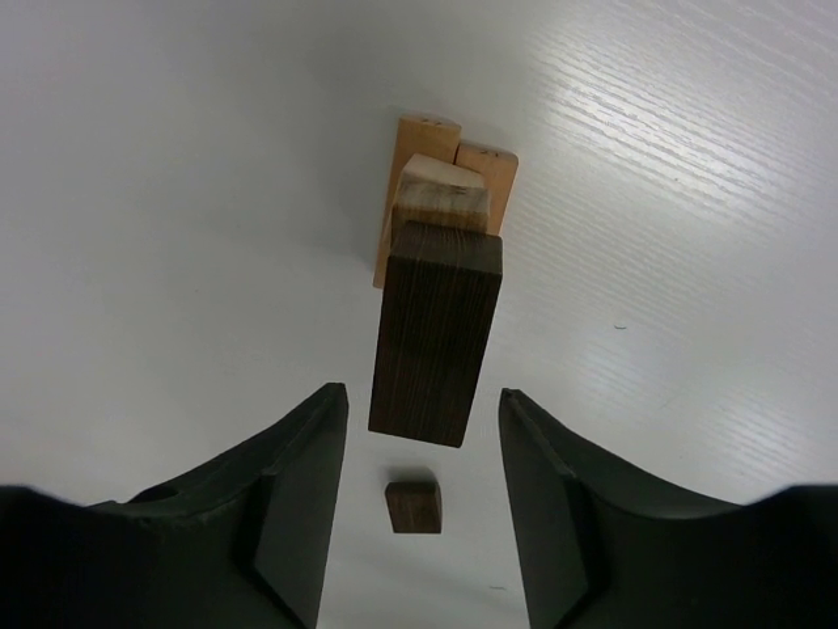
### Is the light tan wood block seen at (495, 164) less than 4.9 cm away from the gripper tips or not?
no

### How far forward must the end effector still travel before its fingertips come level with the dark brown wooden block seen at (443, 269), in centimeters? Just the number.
1.5

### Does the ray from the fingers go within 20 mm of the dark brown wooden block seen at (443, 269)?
no

